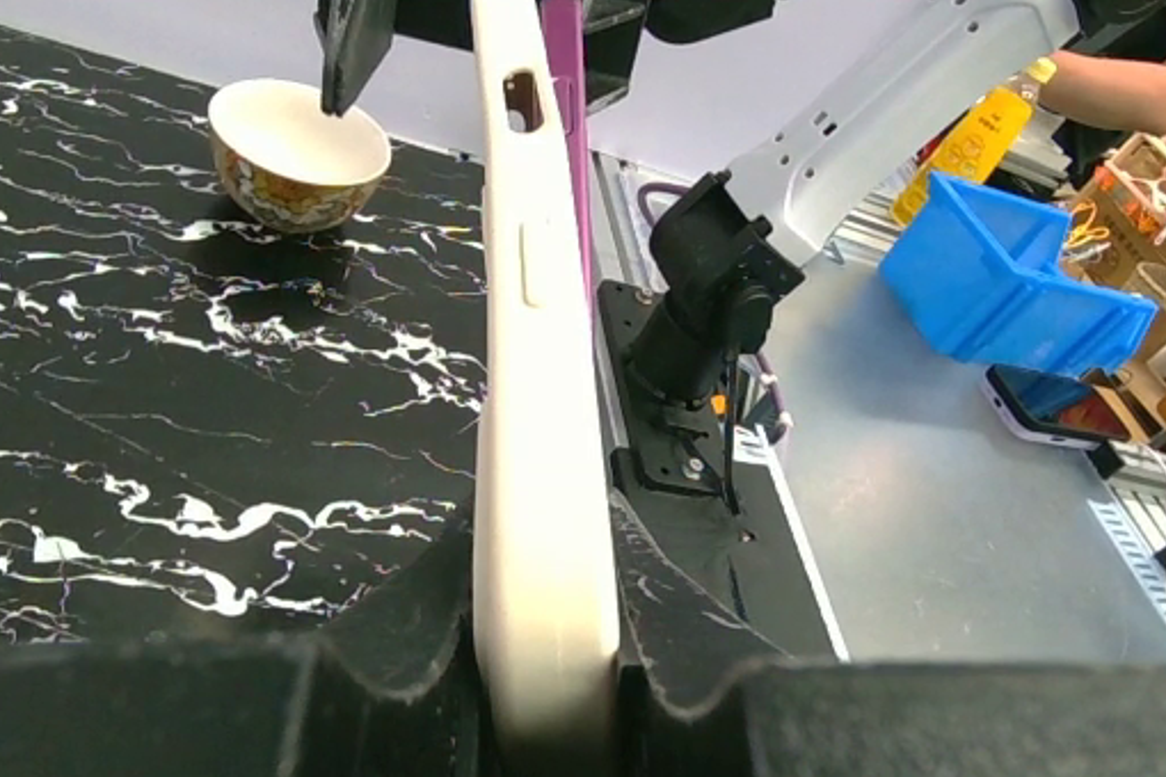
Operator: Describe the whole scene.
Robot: A black gripper in the foreground holds a long, pale object with a slot near its far end, and a patterned bowl sits on a black marble-look surface to the left. To the right are a white and black robot arm and a grey metal tabletop with a blue plastic bin and a phone. A person's arm, a bottle of yellow liquid and assorted clutter are visible at the far right.
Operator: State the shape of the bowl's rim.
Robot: Round.
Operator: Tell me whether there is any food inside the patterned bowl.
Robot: No, the visible inside of the bowl is empty.
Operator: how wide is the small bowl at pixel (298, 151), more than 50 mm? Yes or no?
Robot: yes
